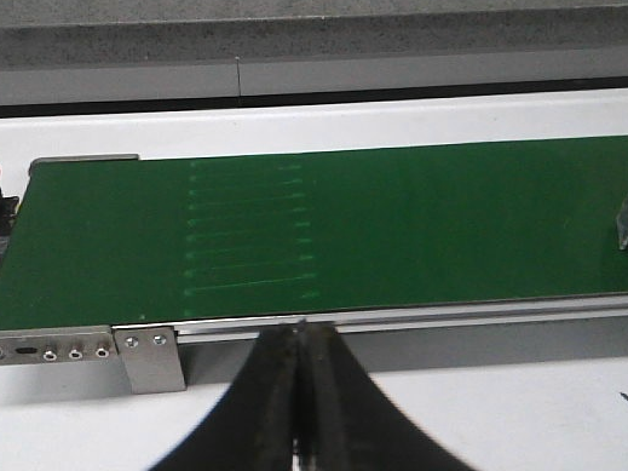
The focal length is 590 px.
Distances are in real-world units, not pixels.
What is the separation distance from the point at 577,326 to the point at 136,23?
0.44 m

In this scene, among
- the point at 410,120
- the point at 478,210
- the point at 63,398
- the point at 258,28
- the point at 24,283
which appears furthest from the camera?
the point at 410,120

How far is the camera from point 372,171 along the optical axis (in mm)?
435

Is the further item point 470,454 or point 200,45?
point 200,45

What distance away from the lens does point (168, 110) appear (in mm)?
602

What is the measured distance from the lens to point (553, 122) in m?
0.59

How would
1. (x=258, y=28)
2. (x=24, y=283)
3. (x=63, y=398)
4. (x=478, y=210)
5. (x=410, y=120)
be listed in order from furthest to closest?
(x=410, y=120)
(x=258, y=28)
(x=478, y=210)
(x=63, y=398)
(x=24, y=283)

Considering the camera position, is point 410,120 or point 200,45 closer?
point 200,45

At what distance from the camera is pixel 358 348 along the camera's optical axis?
16.28 inches

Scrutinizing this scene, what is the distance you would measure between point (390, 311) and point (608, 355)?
17.3 centimetres

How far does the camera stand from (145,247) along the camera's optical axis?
37.5 centimetres

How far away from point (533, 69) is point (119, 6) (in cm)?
41.3

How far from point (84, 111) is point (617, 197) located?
48.4 cm

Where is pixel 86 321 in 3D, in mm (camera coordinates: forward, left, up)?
(334, 129, -49)

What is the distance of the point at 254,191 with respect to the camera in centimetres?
41.6

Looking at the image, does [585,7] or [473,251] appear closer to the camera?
[473,251]

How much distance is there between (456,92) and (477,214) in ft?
0.87

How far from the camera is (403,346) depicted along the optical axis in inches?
16.31

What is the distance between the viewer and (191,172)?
428mm

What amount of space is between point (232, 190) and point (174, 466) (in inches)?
13.94

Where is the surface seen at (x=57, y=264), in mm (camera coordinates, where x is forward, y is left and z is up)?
(363, 158, -18)

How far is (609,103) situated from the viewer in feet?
2.03

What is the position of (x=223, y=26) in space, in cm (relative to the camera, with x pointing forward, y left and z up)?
(53.5, 8.2, 19.0)
